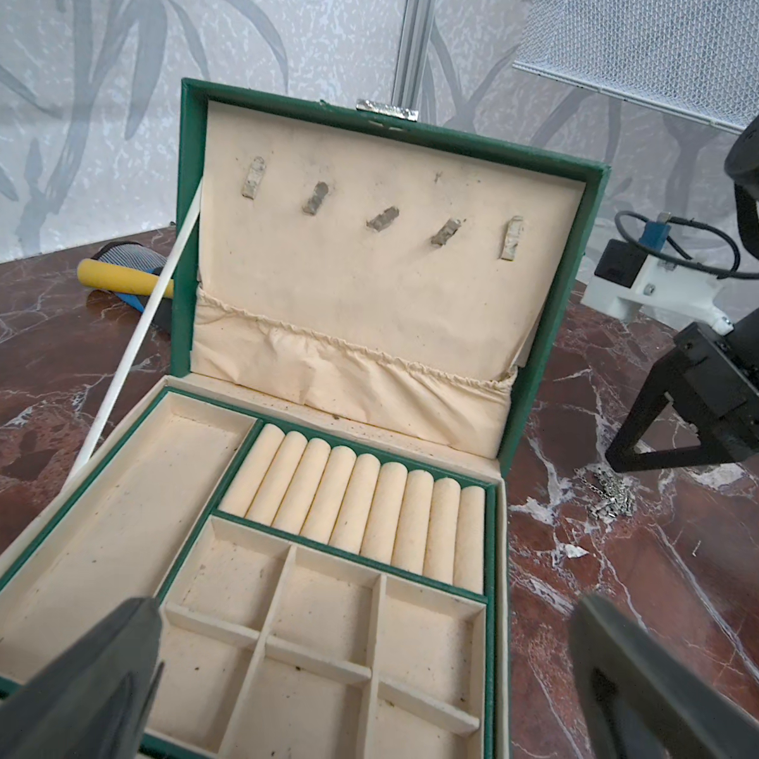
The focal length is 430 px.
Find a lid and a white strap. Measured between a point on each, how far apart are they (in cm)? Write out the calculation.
Lid: pixel (373, 277), depth ≈ 26.3 cm
White strap: pixel (196, 203), depth ≈ 26.2 cm
Gap across the image ≈ 11.7 cm
Depth gap = 26.3 − 26.2 = 0.1 cm
Distance = √(gap across the image² + depth gap²) = √(11.7² + 0.1²) = 11.7 cm
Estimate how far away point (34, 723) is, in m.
0.063
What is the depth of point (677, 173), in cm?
54.6
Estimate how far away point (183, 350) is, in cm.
29.3
